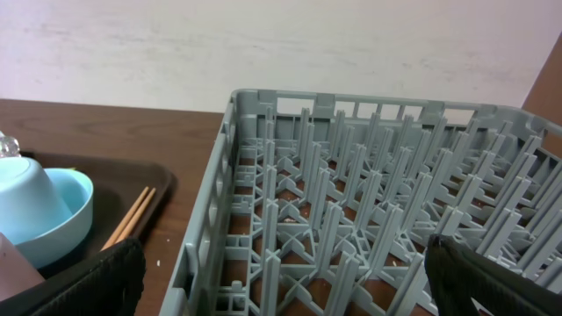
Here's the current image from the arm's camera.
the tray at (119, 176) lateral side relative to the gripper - Left
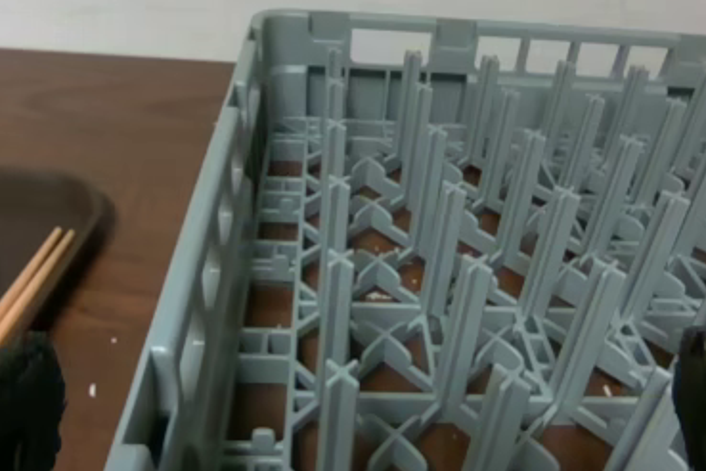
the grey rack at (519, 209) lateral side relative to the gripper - Right
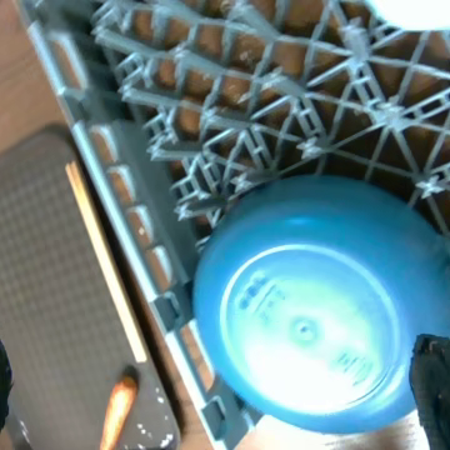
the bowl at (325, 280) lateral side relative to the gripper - Right
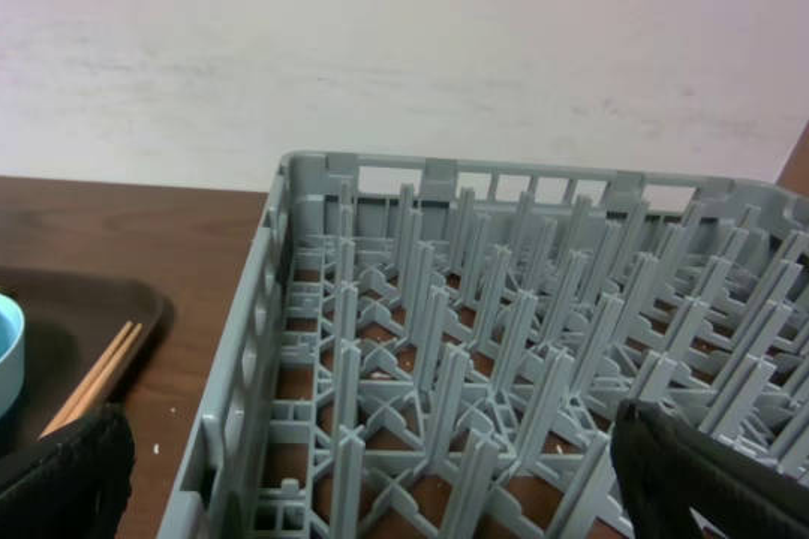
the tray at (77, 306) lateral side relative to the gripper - Left
